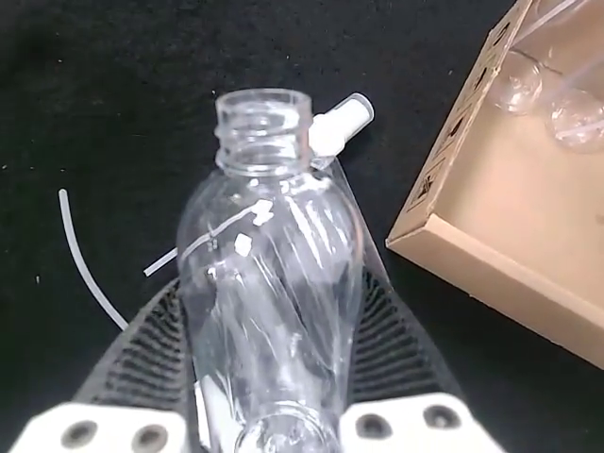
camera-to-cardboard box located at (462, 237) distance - 15.8 cm
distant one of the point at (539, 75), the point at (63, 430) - the point at (539, 75)
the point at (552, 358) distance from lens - 20.7 cm
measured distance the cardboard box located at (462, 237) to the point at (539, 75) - 13.8 cm
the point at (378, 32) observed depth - 23.2 cm
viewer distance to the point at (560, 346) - 20.8 cm
